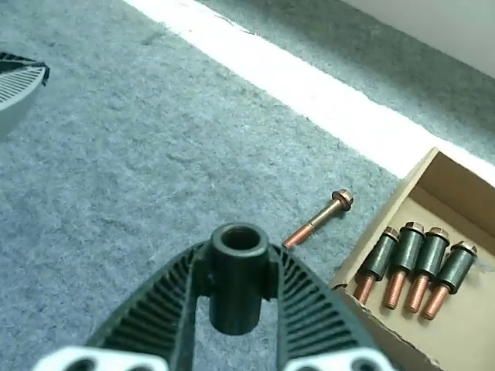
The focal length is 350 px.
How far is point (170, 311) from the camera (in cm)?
9.0
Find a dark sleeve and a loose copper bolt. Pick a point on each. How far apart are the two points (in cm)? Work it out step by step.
Dark sleeve: at (234, 275), depth: about 11.0 cm
Loose copper bolt: at (316, 219), depth: about 29.2 cm
Offset in the image plane: about 5.7 cm
Depth offset = 29.2 - 11.0 = 18.2 cm
Distance = sqrt(offset in the image plane^2 + depth offset^2) = sqrt(5.7^2 + 18.2^2) = 19.1 cm
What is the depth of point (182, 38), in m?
0.387
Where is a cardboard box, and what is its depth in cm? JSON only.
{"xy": [455, 177], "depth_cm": 29.9}
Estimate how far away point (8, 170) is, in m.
0.287
